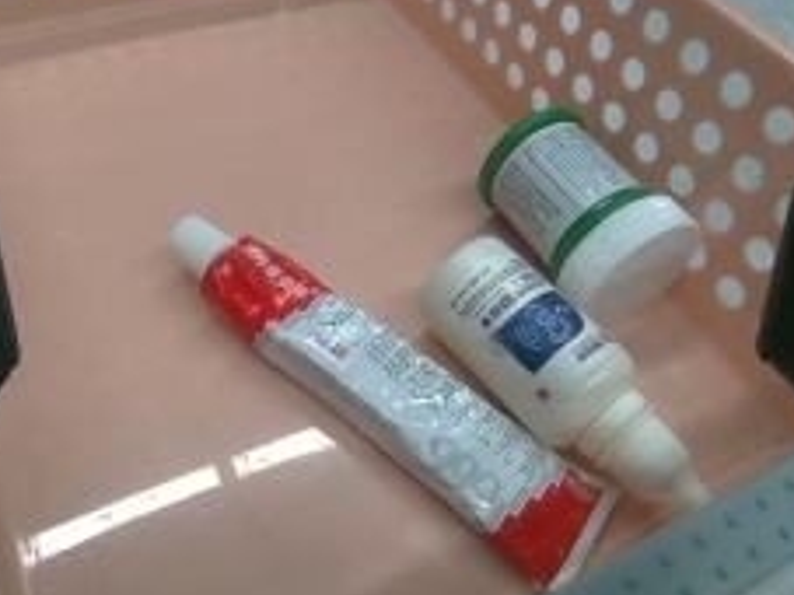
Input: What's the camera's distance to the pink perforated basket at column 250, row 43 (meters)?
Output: 0.30 meters.
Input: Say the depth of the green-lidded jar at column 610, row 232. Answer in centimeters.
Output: 20 centimeters.
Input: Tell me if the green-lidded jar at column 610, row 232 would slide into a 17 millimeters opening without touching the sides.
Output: No.
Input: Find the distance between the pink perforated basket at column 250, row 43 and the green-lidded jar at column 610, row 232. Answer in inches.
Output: 7 inches.
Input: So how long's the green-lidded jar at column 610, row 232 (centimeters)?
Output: 6 centimeters.
